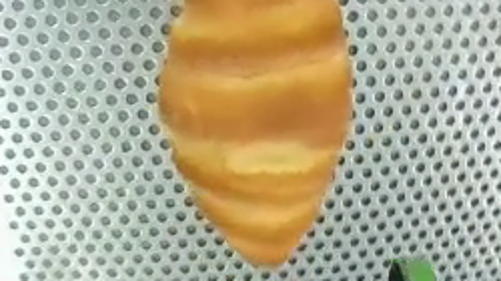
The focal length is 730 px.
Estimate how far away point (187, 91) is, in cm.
24.8
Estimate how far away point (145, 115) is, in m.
0.295
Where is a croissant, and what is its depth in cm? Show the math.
Position in the image: (255, 73)
Edge pixels: (167, 51), (352, 98)
Size in pixels = sqrt((352 - 167)^2 + (98 - 51)^2) = 191 px
Actual size: about 6.6 cm
Depth = focal length * actual size / size in pixels = 730 * 6.6 / 191 = 25.2 cm
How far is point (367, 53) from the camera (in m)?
0.286
